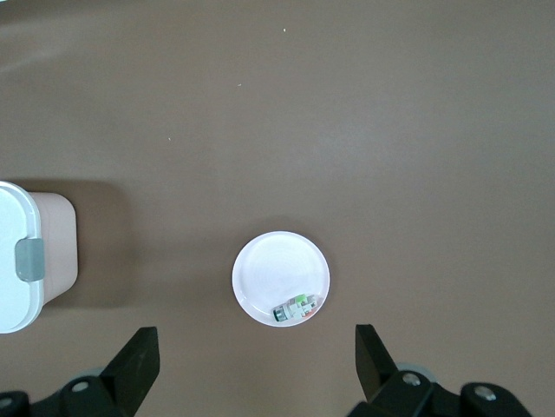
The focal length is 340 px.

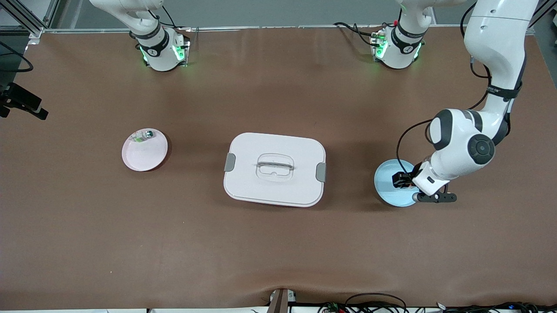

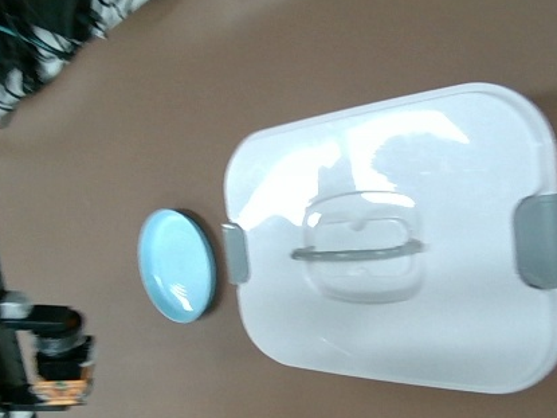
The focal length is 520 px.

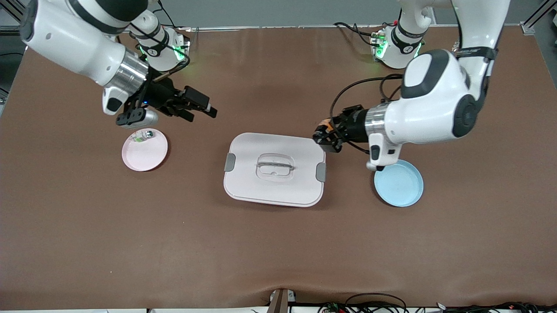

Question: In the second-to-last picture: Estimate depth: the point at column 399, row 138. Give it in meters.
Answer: around 0.412 m

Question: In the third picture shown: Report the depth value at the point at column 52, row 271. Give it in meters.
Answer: around 1.185 m

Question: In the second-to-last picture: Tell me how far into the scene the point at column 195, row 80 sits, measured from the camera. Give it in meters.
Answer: around 0.805 m

